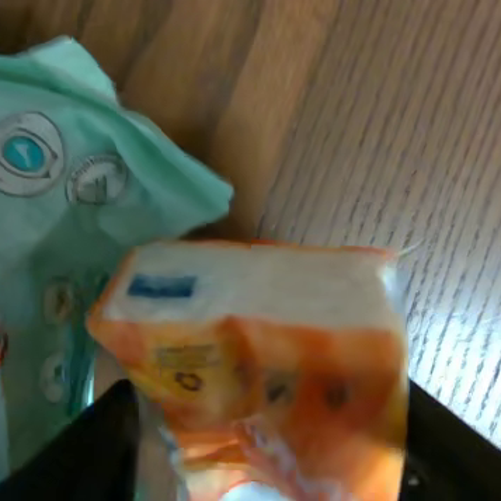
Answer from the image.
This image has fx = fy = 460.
If a sideways scanning beam hits the teal wipes pack near (14,209) after the orange packet near (265,351), is it travelling toward the right or left?
=> left
Suppose the orange packet near (265,351) stays put and the teal wipes pack near (14,209) is blown toward it. Would the teal wipes pack near (14,209) drift to the right in the photo?
=> yes
